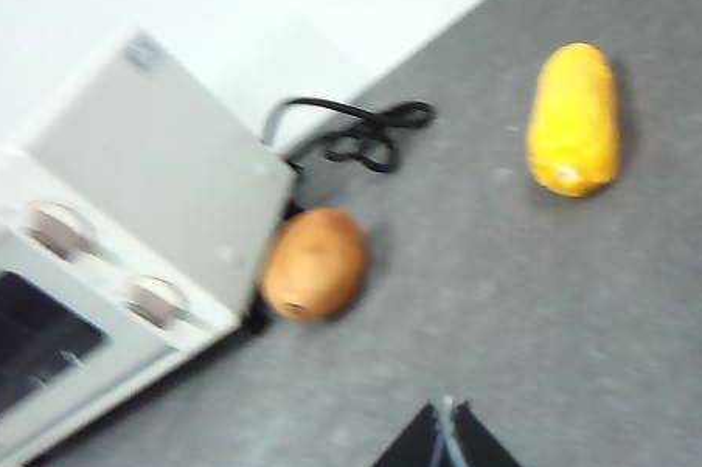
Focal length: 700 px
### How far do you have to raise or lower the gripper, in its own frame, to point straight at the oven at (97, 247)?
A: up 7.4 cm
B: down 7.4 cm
B

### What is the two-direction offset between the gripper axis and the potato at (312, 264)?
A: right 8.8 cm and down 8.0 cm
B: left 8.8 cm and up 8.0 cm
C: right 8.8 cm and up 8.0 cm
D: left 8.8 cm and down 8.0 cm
D

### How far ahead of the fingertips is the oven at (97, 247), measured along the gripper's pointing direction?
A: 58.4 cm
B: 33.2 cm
B

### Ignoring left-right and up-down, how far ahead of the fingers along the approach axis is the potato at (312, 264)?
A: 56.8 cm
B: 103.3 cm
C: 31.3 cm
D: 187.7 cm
C

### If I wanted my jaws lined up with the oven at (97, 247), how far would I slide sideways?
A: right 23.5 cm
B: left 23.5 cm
B

